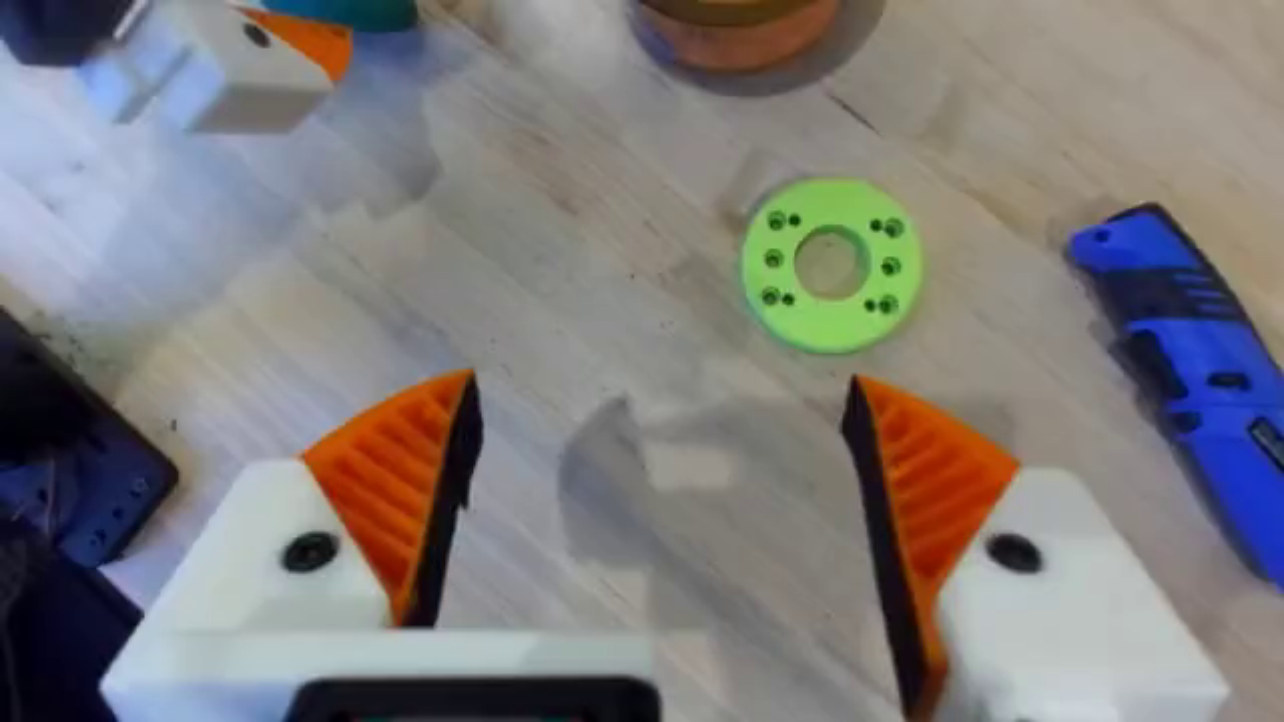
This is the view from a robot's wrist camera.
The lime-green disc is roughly 8.9 centimeters across.
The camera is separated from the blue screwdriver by 33.8 centimeters.
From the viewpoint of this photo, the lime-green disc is 38.1 centimeters away.
